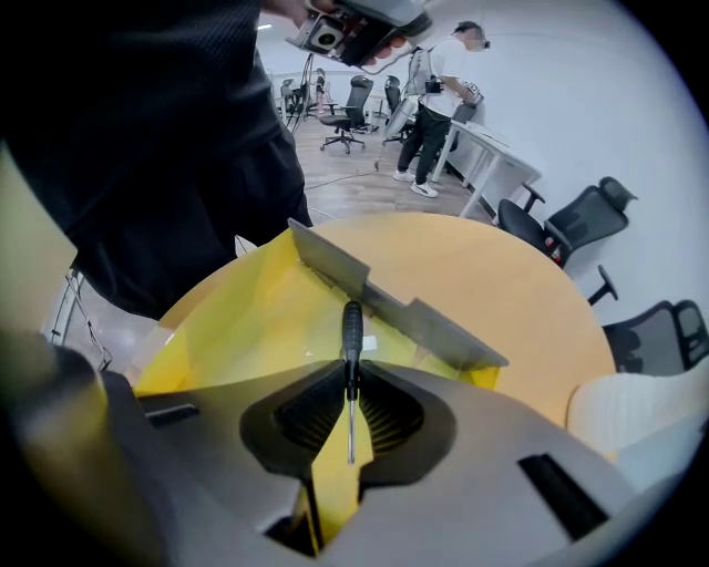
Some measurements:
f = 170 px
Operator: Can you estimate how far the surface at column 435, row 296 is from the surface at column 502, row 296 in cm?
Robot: about 10.0 cm
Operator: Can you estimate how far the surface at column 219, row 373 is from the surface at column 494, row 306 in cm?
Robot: about 28.9 cm
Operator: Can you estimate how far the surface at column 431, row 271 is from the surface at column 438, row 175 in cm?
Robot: about 224.6 cm
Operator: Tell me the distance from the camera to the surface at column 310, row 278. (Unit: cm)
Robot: about 16.3 cm
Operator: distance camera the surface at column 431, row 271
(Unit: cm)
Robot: about 17.6 cm
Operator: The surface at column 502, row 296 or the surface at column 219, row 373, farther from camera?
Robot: the surface at column 502, row 296
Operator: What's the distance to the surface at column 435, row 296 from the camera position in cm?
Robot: about 16.1 cm
